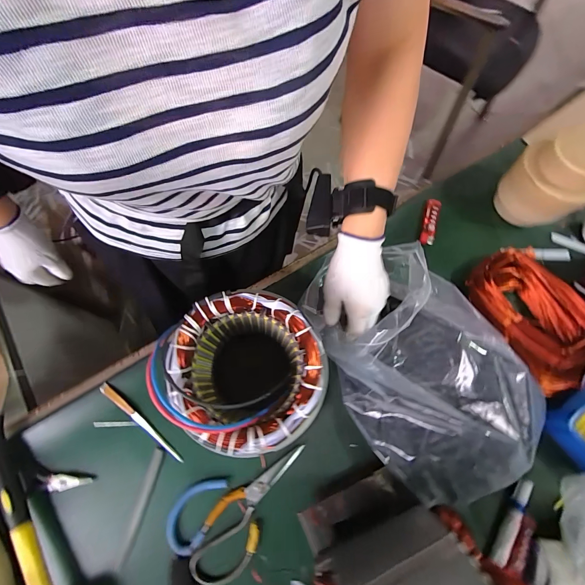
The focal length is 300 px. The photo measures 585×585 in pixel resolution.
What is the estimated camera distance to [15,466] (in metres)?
0.367

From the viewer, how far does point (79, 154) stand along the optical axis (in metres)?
0.153

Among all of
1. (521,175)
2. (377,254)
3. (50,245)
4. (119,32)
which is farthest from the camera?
(521,175)

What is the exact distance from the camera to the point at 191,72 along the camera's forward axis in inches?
5.98

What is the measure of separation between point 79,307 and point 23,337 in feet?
1.313

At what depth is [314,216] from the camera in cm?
36.0

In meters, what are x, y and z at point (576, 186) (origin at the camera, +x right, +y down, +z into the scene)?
(0.379, -0.144, 0.424)

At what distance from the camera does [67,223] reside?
2.641 ft

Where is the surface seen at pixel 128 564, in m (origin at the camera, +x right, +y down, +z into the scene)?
(-0.194, 0.320, 0.340)

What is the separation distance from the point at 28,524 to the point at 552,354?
2.300 ft

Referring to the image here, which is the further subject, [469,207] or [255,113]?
[469,207]

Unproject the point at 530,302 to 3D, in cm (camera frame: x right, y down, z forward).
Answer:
(37.1, 1.6, 49.3)

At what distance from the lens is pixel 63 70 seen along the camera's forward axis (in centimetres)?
12.9

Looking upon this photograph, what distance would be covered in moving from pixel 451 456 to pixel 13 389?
0.735 m

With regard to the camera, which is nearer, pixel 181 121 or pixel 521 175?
pixel 181 121

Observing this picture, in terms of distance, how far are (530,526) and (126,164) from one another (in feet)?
1.933

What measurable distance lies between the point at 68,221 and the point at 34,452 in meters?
0.662

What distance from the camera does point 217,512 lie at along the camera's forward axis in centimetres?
36.9

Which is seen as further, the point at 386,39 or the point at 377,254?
the point at 377,254

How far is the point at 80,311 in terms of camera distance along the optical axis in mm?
1010

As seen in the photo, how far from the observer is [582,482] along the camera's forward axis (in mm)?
378

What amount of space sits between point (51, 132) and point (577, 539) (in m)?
0.599

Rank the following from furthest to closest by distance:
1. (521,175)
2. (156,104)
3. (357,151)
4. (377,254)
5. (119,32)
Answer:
(521,175) → (377,254) → (357,151) → (156,104) → (119,32)
